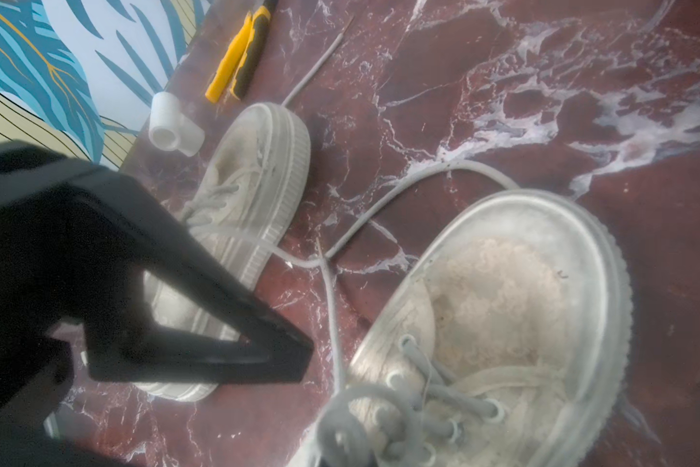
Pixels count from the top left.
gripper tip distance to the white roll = 413 mm
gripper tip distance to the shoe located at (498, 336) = 88 mm
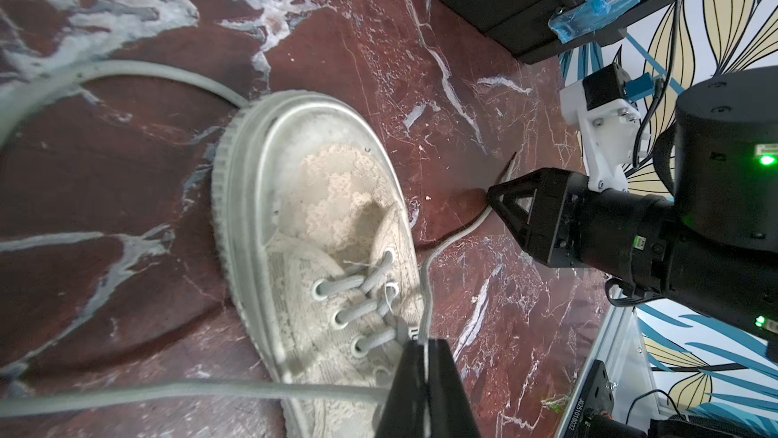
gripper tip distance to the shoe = 77 mm
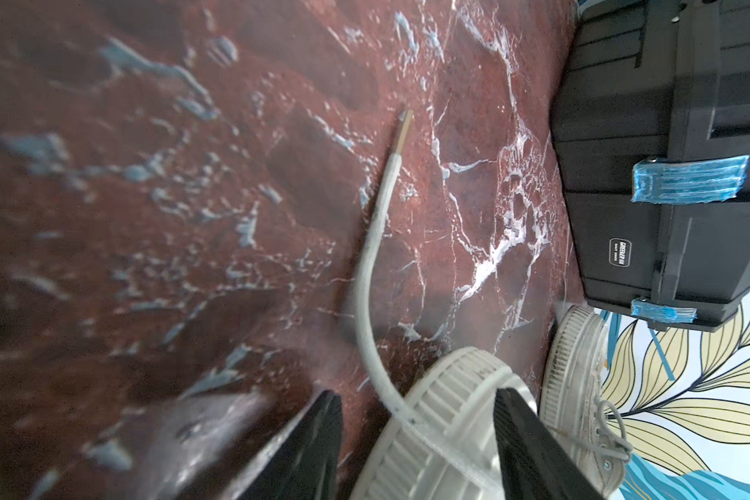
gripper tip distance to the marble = 98 mm
